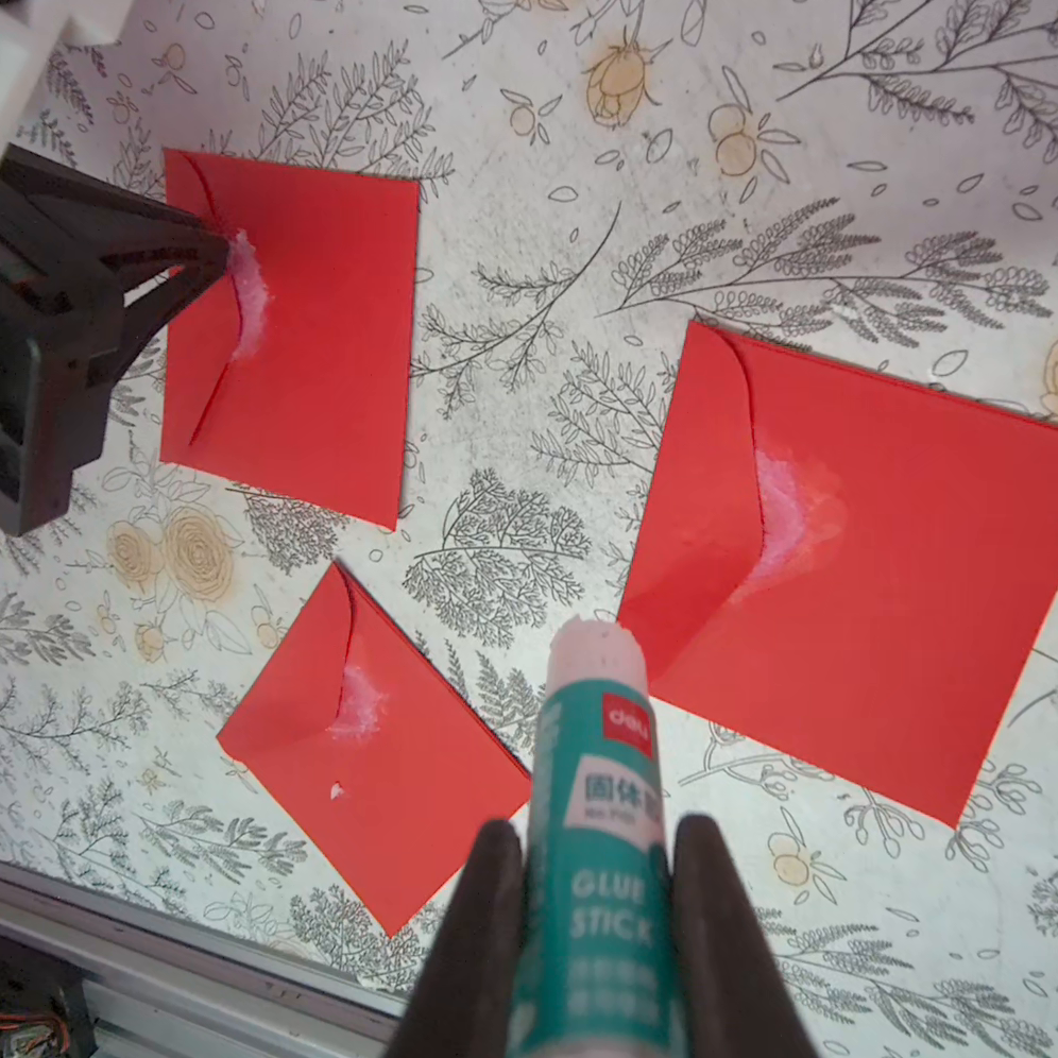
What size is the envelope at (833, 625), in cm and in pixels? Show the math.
Real size ≈ 10.8 cm
Edge pixels: (795, 756), (906, 383)
Size in the image = √((906 − 795)² + (756 − 383)²) = 389 px
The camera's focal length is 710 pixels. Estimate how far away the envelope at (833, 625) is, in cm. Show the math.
Depth = focal length × real size / size in the image = 710 × 10.8 / 389 = 19.7 cm
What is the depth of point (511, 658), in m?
0.249
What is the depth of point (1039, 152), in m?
0.166
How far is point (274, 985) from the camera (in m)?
0.336
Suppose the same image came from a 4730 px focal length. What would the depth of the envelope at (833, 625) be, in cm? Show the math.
Depth = focal length × real size / size in the image = 4730 × 10.8 / 389 = 131.3 cm
